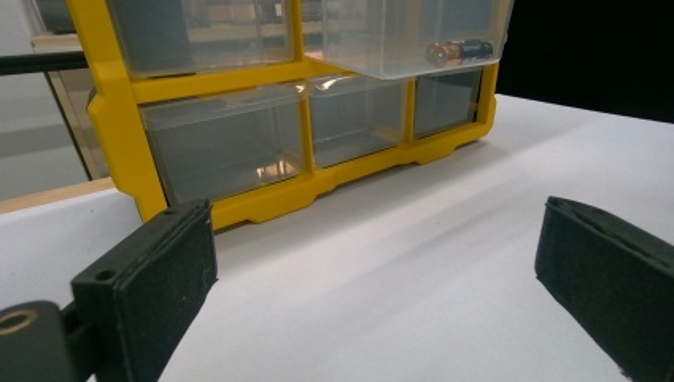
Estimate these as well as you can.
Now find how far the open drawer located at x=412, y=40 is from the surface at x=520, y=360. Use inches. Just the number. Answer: 7.4
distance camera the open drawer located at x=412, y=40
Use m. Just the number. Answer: 0.215
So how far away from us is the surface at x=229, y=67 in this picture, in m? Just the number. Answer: 0.239
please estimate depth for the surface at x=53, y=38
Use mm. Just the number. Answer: 1082
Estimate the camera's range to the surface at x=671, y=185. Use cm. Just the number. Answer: 30.7
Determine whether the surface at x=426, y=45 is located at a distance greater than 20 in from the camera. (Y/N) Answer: N.
